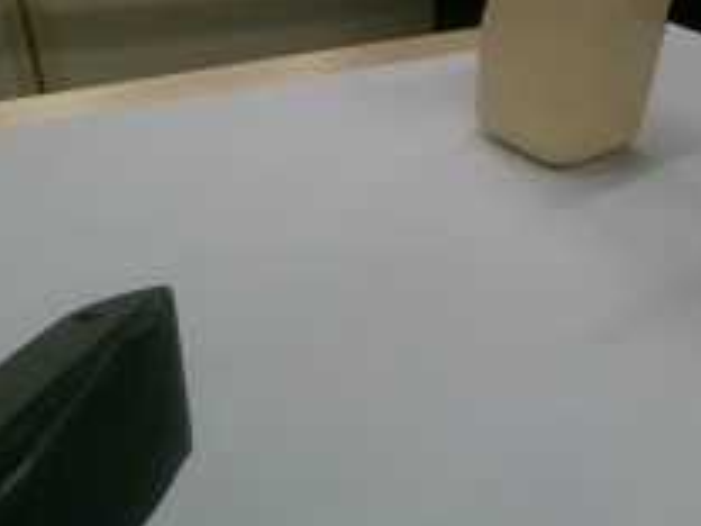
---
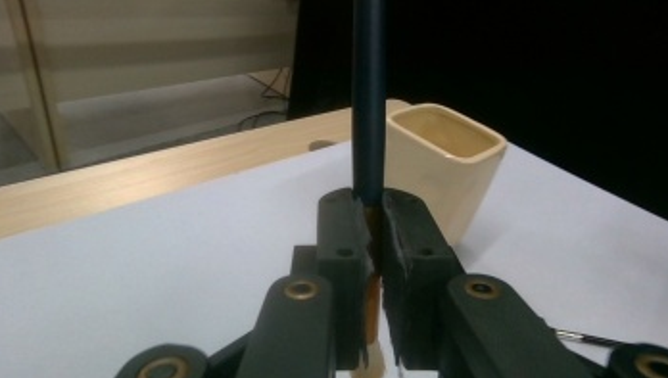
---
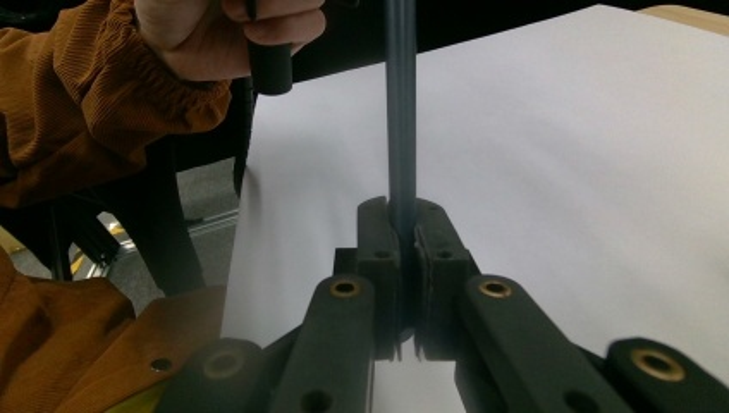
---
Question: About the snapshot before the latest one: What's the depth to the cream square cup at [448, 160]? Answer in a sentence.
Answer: The cream square cup at [448, 160] sits 0.295 m from the camera.

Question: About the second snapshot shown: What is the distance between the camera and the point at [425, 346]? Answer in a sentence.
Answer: Looking through the camera, the point at [425, 346] is about 0.080 m away.

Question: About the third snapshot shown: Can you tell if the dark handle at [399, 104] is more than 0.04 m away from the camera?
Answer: yes

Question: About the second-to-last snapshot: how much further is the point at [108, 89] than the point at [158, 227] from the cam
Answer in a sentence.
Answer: Relative to the point at [158, 227], the point at [108, 89] is further back by 1.052 m.

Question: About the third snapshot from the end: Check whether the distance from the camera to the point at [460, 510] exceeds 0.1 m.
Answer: yes

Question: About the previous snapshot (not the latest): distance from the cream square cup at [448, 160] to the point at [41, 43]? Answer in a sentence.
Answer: The distance from the cream square cup at [448, 160] to the point at [41, 43] is 1.337 m.

